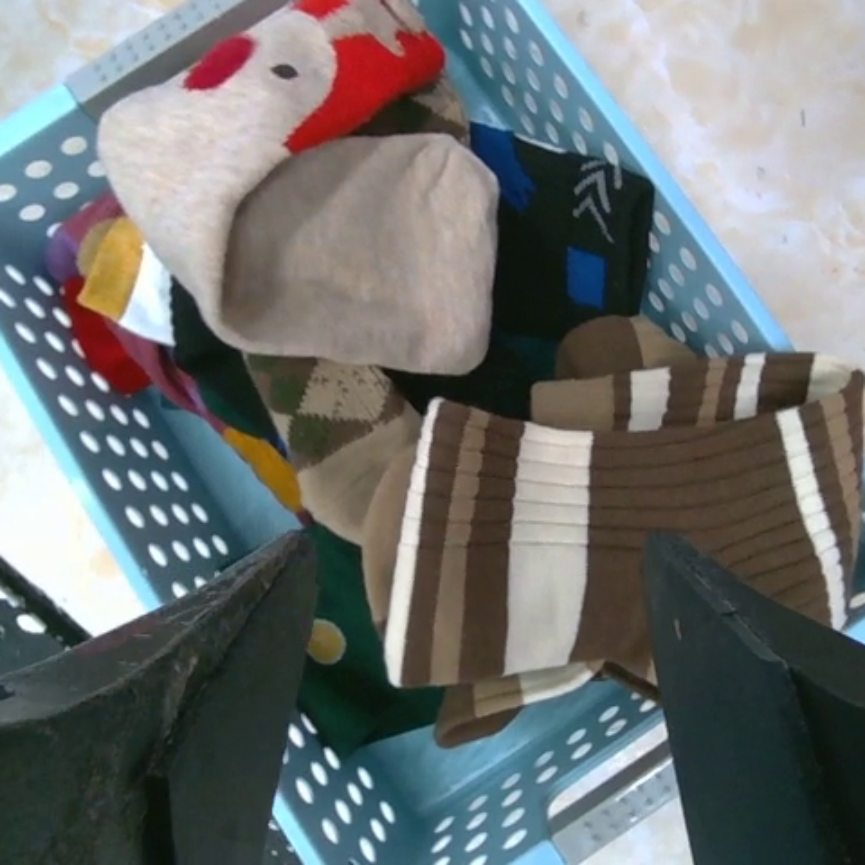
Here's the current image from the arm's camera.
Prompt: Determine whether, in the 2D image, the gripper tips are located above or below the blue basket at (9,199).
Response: Below

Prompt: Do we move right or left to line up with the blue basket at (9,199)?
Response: left

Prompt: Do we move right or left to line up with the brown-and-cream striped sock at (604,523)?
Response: right

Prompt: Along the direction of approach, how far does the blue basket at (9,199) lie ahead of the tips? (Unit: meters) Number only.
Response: 0.156

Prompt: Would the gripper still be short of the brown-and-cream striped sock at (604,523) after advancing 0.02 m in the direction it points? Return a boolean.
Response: True

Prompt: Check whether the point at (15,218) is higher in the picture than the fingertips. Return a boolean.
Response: True

